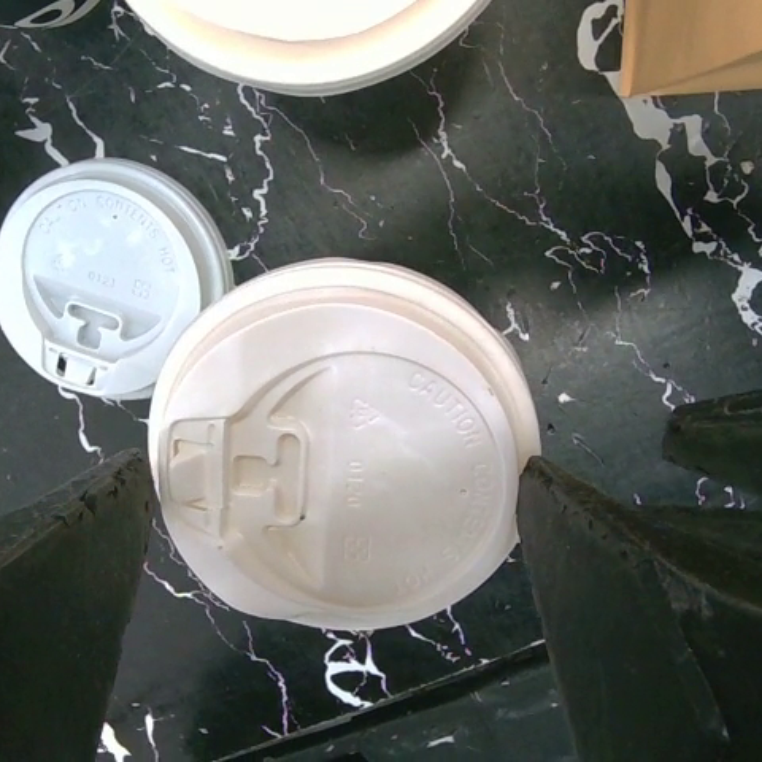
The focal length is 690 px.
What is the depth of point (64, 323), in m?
0.252
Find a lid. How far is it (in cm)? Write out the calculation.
Position in the image: (110, 246)
Endpoints: (32, 366), (170, 180)
Apparent span = √((170 − 32)² + (366 − 180)²) = 232 px
Physical span ≈ 8.5 cm
Depth = focal length × physical span ÷ apparent span = 690 × 8.5 ÷ 232 = 25.3 cm
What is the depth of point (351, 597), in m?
0.152
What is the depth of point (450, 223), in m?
0.243
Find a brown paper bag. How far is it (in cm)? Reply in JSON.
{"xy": [704, 46], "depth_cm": 15.3}
